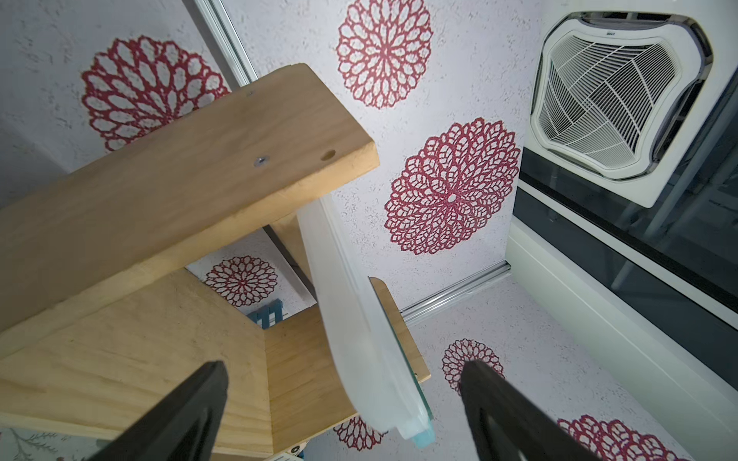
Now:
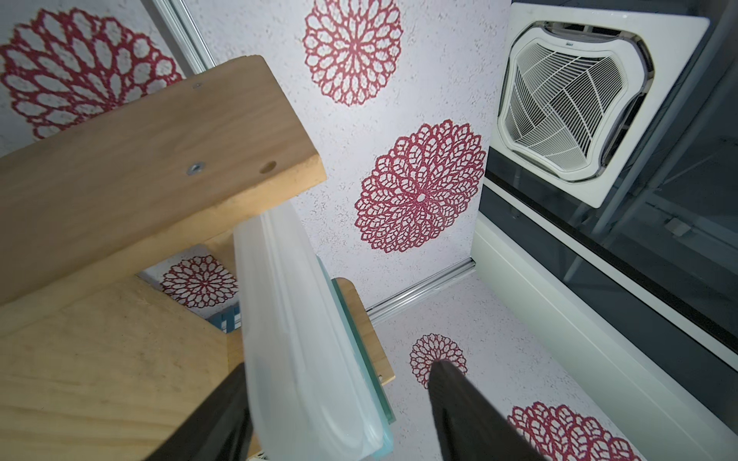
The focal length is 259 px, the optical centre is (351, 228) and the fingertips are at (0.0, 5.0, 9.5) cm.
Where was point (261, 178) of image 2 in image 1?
[323, 164]
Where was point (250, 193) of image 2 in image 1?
[314, 177]
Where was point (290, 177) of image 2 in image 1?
[348, 162]
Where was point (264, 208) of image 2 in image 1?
[324, 191]
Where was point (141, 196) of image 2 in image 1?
[217, 184]
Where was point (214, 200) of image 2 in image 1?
[283, 184]
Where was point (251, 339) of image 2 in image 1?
[324, 300]
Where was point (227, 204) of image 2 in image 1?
[295, 187]
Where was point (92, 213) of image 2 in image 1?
[177, 200]
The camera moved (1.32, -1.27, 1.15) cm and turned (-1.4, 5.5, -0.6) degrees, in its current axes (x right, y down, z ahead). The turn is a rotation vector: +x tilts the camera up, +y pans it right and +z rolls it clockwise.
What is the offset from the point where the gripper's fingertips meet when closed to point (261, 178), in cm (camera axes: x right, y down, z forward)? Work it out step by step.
In image 1: (323, 164)
Lens distortion: small
Without the rotation = (323, 164) rotated by (1.4, -5.5, 0.6) degrees = (298, 156)
Shift in x = 298 − 261 = 37 px
Pixels from centre = 298 − 351 = -53 px
Depth = (focal length × move right − pixels from centre × move ahead) / shift = (259 × 1.32 − (-53) × 1.15) / 37 = (341.88 − (-60.95)) / 37 = 402.83 / 37 = 10.9 cm
Right of the camera = (x − centre x) × depth / focal length = (261 − 351) × 10.9 / 259 = -3.8 cm
Down from the camera = (y − centre y) × depth / focal length = (178 − 228) × 10.9 / 259 = -2.1 cm
Offset = (right, down, depth) − fingertips = (-3.8, -2.1, 10.9) − (0.0, 5.0, 9.5) = (-3.8, -7.1, 1.4) cm
Would closing now pinch that exact spot? no
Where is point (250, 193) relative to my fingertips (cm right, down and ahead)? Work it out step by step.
In image 1: (314, 177)
Lens distortion: small
Without the rotation = (314, 177) rotated by (1.4, -5.5, 0.6) degrees = (289, 169)
Shift in x = 289 − 250 = 39 px
Pixels from centre = 289 − 351 = -62 px
Depth = (focal length × move right − pixels from centre × move ahead) / shift = (259 × 1.32 − (-62) × 1.15) / 39 = (341.88 − (-71.3)) / 39 = 413.18 / 39 = 10.6 cm
Right of the camera = (x − centre x) × depth / focal length = (250 − 351) × 10.6 / 259 = -4.1 cm
Down from the camera = (y − centre y) × depth / focal length = (193 − 228) × 10.6 / 259 = -1.4 cm
Offset = (right, down, depth) − fingertips = (-4.1, -1.4, 10.6) − (0.0, 5.0, 9.5) = (-4.1, -6.4, 1.1) cm
Would closing now pinch that exact spot? no
